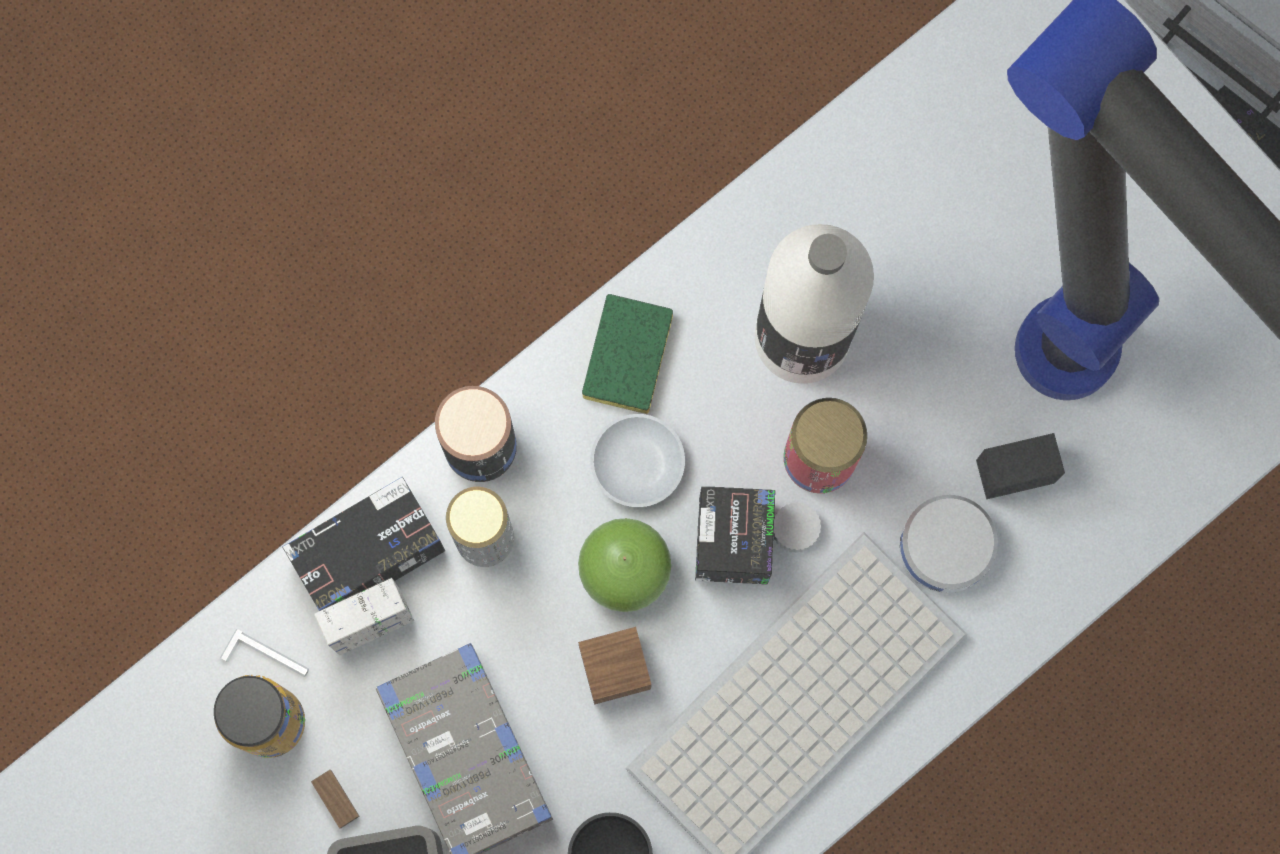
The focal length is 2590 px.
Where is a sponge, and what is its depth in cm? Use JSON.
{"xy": [627, 353], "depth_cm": 234.4}
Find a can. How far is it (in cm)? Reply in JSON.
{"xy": [948, 543], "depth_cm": 230.3}
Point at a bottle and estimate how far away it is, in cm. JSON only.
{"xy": [812, 302], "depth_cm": 211.3}
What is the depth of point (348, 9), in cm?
337.0
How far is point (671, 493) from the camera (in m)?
2.35
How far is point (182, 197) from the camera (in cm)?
332.3
